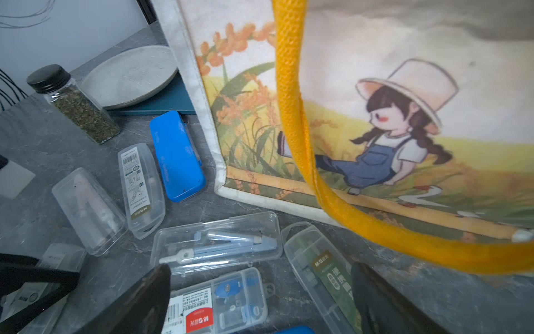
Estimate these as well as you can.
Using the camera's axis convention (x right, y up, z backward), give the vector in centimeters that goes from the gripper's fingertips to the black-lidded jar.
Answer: -27.2, 15.4, -14.5
